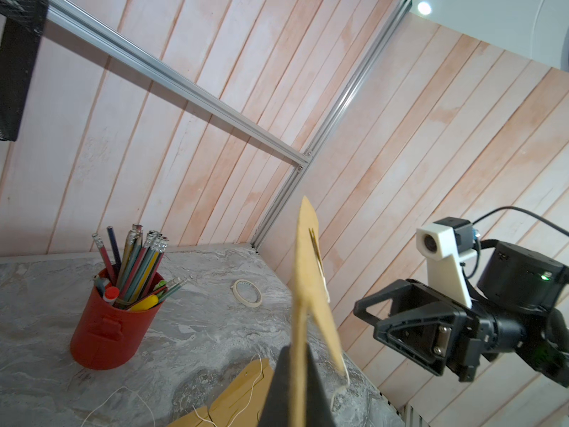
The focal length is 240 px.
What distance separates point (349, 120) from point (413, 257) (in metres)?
0.48

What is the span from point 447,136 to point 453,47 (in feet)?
0.80

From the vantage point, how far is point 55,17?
0.30m

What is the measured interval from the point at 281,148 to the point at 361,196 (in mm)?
312

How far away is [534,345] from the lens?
0.24 metres

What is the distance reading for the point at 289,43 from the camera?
59.6 centimetres

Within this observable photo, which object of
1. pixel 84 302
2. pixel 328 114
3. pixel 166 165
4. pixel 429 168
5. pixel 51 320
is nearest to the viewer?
pixel 51 320

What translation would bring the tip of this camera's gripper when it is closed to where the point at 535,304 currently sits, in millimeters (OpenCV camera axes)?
(255, 36, 138)

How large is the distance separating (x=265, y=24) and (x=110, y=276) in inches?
21.46

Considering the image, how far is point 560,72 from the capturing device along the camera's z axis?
576mm

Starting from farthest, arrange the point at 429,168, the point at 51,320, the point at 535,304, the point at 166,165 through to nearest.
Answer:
the point at 429,168 > the point at 166,165 > the point at 51,320 > the point at 535,304

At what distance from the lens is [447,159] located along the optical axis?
2.267 ft

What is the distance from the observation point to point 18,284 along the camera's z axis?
0.39 m

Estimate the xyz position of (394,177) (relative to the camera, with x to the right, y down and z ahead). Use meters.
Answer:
(0.360, -0.110, 0.761)

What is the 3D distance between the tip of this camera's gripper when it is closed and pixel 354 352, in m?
0.83

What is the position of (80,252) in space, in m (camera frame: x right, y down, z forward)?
(-0.427, 0.076, 0.522)

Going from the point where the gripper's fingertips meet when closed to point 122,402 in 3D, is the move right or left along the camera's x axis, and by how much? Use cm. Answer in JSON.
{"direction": "left", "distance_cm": 23.0}

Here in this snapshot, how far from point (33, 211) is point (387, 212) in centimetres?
83.8

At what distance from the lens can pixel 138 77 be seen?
43.3cm

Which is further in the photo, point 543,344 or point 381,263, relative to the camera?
point 381,263

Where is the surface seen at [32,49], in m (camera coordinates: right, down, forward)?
(-0.225, -0.138, 0.228)

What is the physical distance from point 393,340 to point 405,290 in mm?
59

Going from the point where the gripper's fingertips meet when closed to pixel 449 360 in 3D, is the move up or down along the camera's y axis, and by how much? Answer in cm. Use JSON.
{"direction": "down", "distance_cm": 8.1}

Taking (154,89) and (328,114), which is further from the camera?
(328,114)

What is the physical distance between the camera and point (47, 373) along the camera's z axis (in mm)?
325

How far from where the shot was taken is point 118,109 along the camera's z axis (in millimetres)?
439

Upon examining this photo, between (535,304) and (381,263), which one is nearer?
(535,304)
